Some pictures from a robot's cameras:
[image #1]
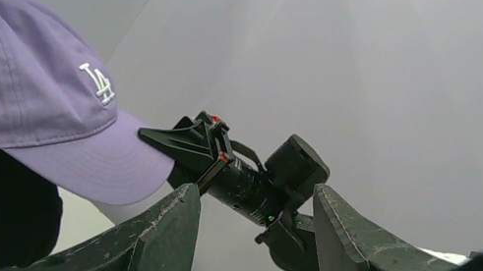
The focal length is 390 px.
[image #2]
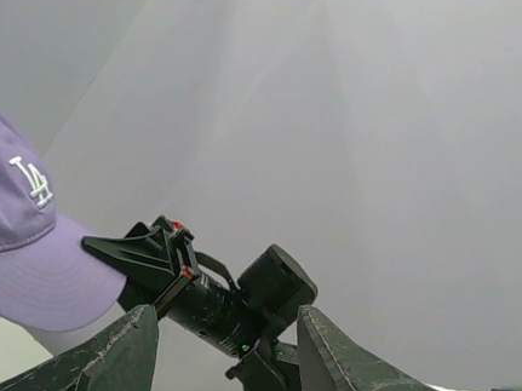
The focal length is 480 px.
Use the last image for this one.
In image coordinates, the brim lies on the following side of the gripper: left.
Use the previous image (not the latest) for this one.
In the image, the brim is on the left.
